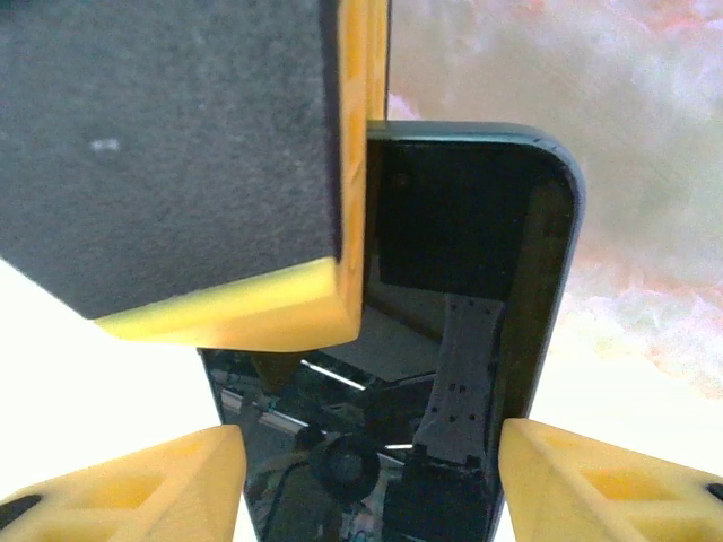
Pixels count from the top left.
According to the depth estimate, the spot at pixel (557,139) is 0.16 meters from the camera.
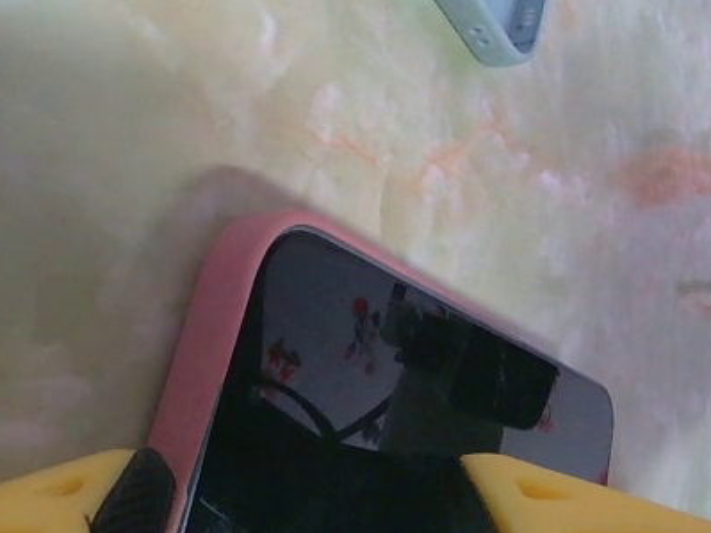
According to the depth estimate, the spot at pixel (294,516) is 0.11 meters from the camera.
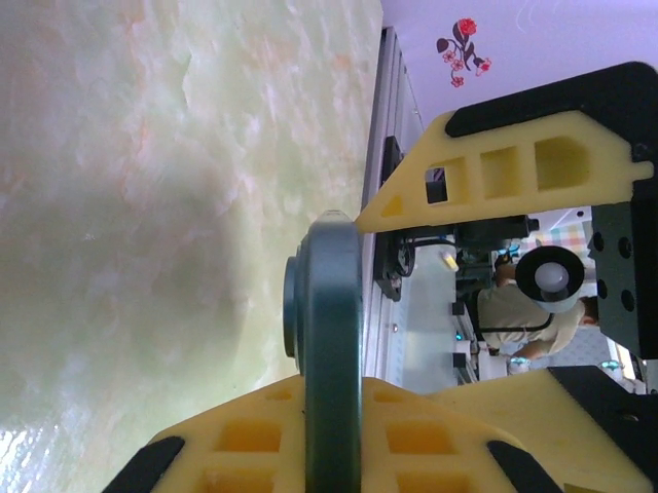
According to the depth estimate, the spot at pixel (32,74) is 0.12 meters from the camera.
